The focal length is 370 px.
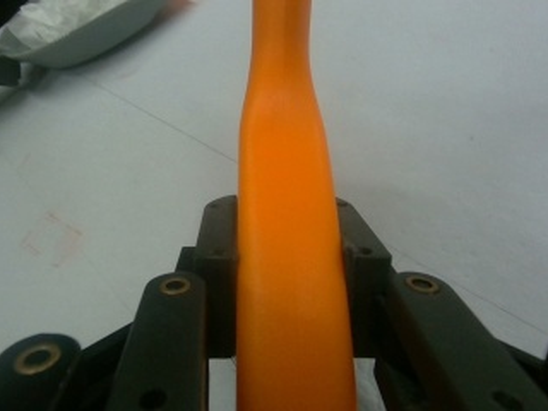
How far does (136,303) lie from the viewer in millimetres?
175

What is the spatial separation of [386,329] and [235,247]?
35mm

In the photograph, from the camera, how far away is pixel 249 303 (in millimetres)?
75

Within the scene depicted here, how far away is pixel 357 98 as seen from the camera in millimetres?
197

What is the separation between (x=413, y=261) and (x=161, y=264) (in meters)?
0.115

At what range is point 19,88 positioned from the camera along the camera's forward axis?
0.331m

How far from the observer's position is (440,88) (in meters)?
0.184

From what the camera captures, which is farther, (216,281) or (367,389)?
(367,389)

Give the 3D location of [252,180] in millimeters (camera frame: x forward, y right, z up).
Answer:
(89, -5, 6)

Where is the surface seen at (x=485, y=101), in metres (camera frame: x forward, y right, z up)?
(0.173, 0.094, 0.046)

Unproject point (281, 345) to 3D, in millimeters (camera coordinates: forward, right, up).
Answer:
(70, 1, -26)

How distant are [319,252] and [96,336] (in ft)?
0.470

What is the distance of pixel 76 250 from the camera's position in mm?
205

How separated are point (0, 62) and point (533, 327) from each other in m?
0.387

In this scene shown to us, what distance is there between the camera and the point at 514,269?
0.448 feet

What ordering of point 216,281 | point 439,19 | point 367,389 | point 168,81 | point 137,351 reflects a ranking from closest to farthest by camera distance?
point 137,351
point 216,281
point 367,389
point 439,19
point 168,81

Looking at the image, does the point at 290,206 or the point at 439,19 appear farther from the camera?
the point at 439,19

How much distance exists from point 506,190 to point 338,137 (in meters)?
0.074

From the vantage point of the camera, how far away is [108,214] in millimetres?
212

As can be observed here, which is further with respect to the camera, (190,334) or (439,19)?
(439,19)

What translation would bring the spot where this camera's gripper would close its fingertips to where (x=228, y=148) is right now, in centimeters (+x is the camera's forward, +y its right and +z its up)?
(9.5, -2.5, 3.9)

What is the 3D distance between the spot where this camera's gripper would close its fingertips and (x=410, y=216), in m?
0.072

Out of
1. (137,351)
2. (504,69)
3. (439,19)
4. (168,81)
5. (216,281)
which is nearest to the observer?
(137,351)

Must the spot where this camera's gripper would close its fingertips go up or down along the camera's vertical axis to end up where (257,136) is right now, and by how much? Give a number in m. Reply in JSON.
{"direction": "up", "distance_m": 0.024}

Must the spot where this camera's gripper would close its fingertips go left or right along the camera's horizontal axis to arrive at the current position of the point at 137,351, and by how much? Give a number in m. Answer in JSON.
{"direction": "left", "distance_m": 0.019}

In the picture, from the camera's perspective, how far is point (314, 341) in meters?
0.071
